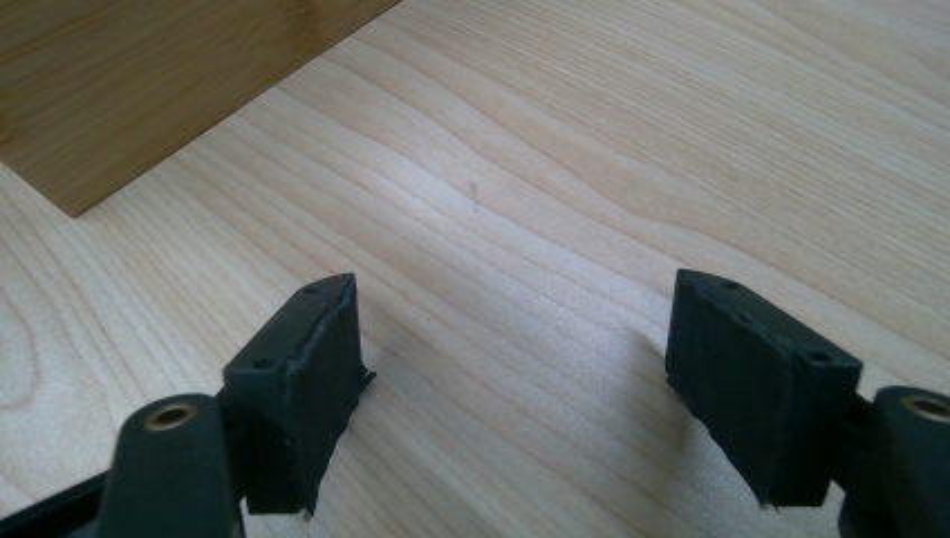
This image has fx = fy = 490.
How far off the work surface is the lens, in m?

0.101

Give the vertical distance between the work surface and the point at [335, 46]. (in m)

0.000

